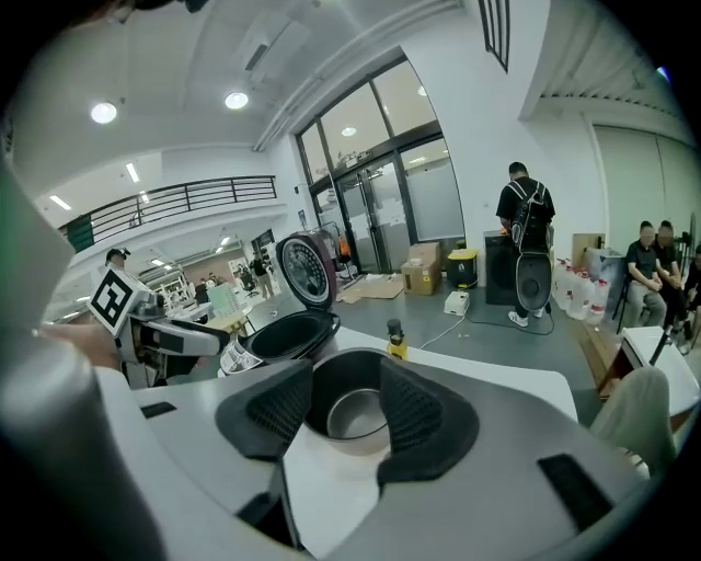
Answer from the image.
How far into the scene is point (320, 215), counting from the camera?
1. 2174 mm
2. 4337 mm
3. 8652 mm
2
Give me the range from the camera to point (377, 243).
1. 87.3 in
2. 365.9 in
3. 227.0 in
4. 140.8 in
4
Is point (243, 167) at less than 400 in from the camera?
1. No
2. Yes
2
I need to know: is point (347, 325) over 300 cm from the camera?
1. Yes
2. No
2
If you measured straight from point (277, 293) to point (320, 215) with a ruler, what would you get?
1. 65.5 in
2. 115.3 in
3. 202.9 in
2
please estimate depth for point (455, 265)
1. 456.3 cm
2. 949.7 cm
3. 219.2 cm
3
